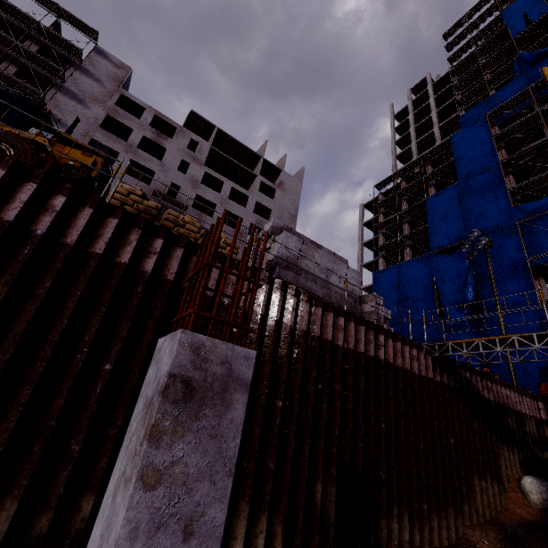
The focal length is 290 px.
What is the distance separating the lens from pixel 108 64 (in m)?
34.1

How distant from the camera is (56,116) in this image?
2904cm

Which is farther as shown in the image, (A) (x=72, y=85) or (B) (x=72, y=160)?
(A) (x=72, y=85)

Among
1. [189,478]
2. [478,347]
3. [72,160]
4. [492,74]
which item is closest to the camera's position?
[189,478]

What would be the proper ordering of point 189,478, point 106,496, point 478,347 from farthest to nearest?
1. point 478,347
2. point 106,496
3. point 189,478

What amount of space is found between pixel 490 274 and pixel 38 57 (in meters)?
45.4

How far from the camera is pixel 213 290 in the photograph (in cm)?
271

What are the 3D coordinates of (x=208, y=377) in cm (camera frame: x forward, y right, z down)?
(192, -44, 69)

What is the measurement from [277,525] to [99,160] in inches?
438

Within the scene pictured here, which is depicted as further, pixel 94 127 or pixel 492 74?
pixel 492 74

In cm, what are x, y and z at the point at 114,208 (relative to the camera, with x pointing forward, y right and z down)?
(632, -354, -146)

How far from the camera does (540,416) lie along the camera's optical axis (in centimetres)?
1599

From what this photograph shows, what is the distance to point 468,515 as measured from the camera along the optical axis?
9.93 m

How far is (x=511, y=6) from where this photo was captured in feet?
136

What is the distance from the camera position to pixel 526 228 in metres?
25.9

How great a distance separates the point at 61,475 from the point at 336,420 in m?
6.20

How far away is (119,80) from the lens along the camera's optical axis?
34369 mm

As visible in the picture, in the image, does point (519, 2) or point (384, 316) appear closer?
point (384, 316)

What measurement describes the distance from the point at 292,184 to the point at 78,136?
95.2ft

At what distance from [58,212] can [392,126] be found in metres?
65.4

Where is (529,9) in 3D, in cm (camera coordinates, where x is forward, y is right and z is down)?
(3876, 3488, -3608)

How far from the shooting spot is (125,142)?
32409 millimetres

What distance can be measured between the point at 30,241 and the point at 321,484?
8.32 metres
